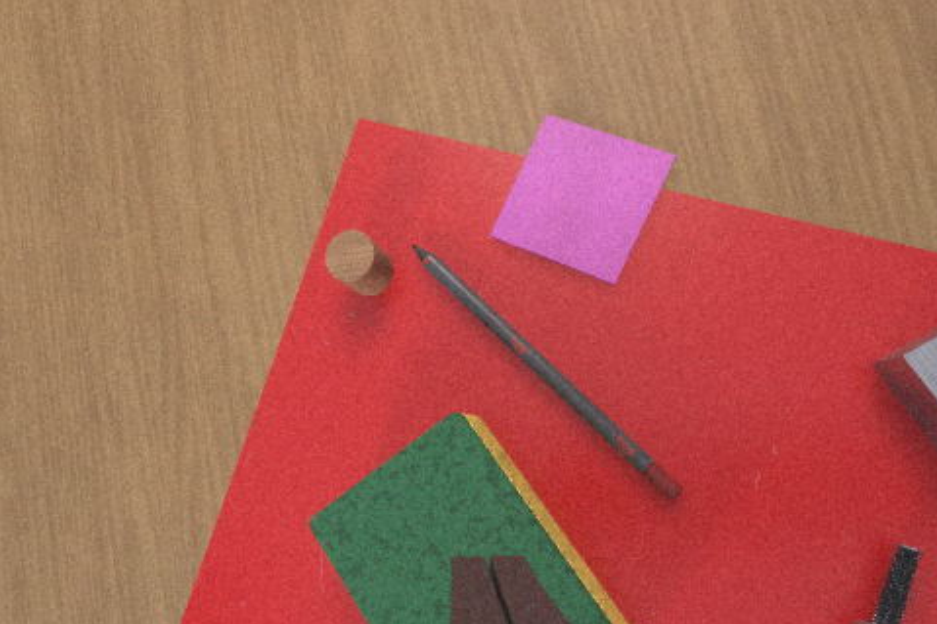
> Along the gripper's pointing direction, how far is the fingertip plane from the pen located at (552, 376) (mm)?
108 mm.
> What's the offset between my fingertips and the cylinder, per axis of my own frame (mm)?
Left: 41 mm, then up: 79 mm, then forward: 118 mm.
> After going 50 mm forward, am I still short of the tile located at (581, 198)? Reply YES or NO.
YES.
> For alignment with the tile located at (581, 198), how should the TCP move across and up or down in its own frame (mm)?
Right: 47 mm, then up: 105 mm.
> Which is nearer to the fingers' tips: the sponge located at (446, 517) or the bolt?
The sponge.
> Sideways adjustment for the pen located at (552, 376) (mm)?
Right: 34 mm.
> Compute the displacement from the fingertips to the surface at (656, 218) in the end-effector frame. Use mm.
Right: 75 mm, then up: 96 mm, then forward: 116 mm.
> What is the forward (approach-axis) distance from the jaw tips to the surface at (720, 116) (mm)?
116 mm.
